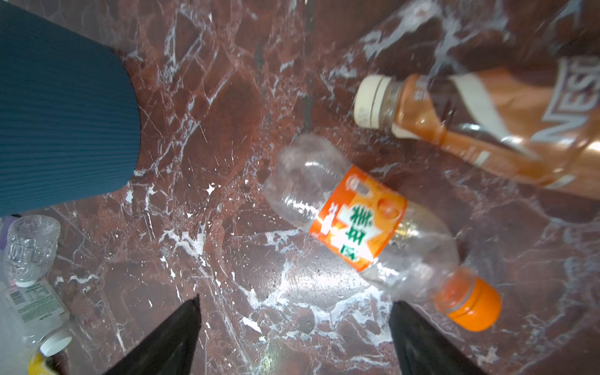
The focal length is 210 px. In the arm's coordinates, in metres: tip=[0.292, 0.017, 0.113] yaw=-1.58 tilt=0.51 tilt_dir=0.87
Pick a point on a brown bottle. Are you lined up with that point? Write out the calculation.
Brown bottle: at (515, 120)
Going straight down, the gripper lands at: (340, 231)
Gap right in the picture: about 0.088 m
Gap up in the picture: about 0.081 m
Picture right, in the arm's axes = (cos(yaw), sin(yaw)) = (cos(-1.58), sin(-1.58)) = (-0.009, -1.000)
Picture up, in the arm's axes = (-sin(yaw), cos(yaw)) = (1.000, -0.009)
Move = gap right * picture right + gap up * picture up = 0.088 * (-0.009, -1.000) + 0.081 * (1.000, -0.009) = (0.080, -0.089) m
Target = tip + move = (0.292, 0.017) + (0.080, -0.089) = (0.372, -0.072) m
Length of the move = sqrt(0.080^2 + (-0.089)^2) = 0.120 m
Lined up (within 0.02 m)? 0.120 >= 0.02, so no
